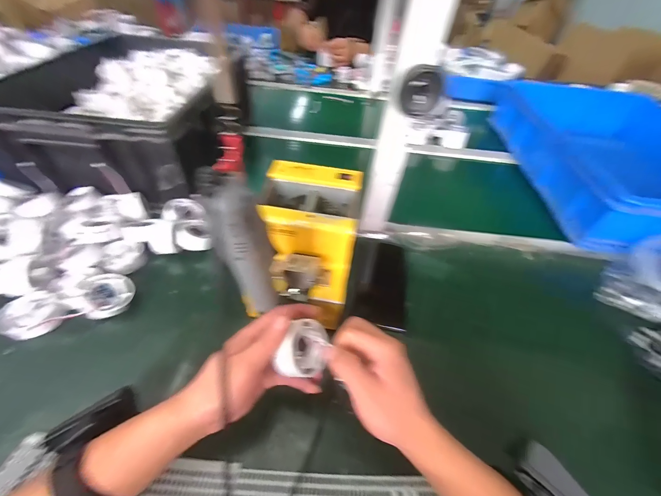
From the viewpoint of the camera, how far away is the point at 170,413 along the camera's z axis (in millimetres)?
243

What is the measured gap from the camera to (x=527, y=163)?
704 millimetres

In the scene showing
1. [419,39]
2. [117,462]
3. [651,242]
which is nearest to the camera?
[117,462]

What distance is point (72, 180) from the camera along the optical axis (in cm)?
49.7

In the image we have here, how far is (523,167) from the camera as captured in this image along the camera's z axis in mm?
714

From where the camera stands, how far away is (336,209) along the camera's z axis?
0.415 m

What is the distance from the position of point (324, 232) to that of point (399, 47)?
8.94 inches

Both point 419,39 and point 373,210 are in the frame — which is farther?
point 373,210

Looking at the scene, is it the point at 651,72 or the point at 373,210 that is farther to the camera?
the point at 651,72

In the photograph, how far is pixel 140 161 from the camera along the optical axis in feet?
1.473

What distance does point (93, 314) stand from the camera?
1.216ft

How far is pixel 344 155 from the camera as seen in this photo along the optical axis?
1.100 m

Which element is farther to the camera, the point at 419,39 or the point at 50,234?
the point at 50,234

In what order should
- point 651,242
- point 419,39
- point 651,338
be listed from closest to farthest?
point 419,39 → point 651,338 → point 651,242

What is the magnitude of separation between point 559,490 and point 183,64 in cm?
93.5

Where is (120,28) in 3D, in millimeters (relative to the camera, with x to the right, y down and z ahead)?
(-798, -835, 1067)

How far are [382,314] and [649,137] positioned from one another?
0.805 metres

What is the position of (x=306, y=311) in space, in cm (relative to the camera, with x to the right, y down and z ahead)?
(-2.6, 6.8, 30.2)

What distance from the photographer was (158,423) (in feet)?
0.783

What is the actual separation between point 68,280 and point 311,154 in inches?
33.11

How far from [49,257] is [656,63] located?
9.392 feet

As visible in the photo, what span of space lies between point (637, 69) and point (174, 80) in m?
2.577

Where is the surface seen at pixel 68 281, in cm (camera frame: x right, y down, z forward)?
(-37.3, 4.8, 40.1)
